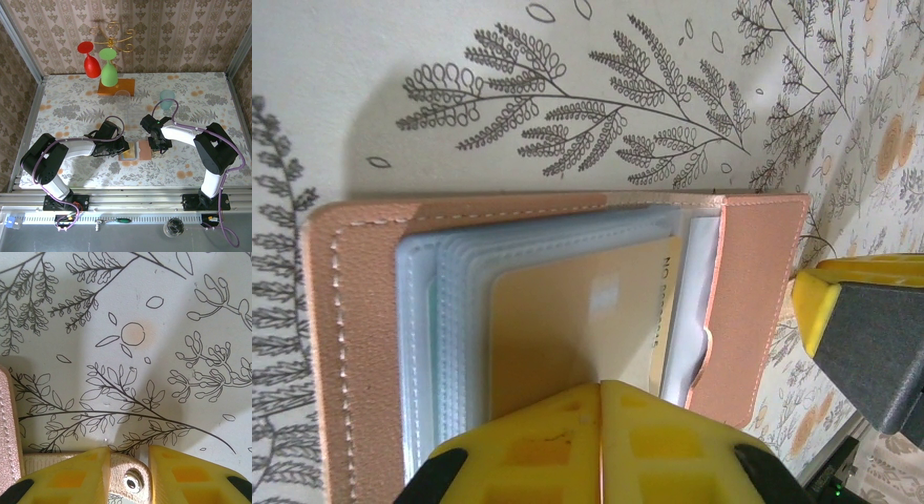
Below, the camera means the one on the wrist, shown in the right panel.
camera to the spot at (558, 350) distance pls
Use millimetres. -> The camera is 85 millimetres from the spot at (558, 350).
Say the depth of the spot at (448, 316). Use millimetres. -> It's roughly 71 millimetres from the lens.
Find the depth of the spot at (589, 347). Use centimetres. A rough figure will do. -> It's about 9 centimetres away.
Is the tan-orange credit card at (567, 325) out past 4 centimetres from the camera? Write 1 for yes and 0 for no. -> 1
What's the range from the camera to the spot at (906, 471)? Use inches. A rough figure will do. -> About 24 inches from the camera.
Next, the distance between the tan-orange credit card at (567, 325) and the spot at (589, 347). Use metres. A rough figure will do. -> 0.01 metres
